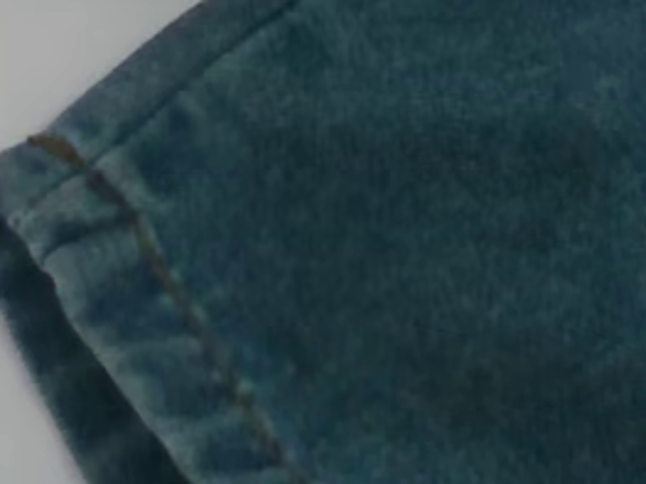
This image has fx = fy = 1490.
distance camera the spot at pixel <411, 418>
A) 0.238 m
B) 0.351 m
A
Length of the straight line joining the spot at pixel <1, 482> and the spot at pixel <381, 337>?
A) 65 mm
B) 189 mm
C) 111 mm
A
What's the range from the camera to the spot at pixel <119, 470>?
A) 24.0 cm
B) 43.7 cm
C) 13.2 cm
A
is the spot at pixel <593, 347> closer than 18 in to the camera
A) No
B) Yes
B
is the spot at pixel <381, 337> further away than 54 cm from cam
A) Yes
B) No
B
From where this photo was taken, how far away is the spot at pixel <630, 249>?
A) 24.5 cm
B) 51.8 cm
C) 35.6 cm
A
